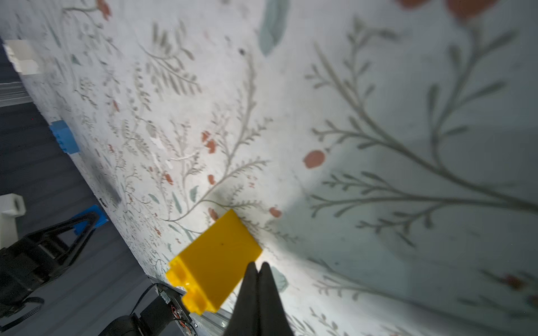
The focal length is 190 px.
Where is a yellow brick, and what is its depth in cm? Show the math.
Location: (215, 259)
Edges: (193, 241), (234, 288)
Size in pixels = √((234 − 193)² + (288 − 241)²) = 62 px
Real size ≈ 3.1 cm
Distance from the camera = focal length × real size ÷ size in pixels = 190 × 3.1 ÷ 62 = 9.5 cm
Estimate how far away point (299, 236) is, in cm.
9.0
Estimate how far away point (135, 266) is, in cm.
68.3
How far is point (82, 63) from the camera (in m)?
0.18
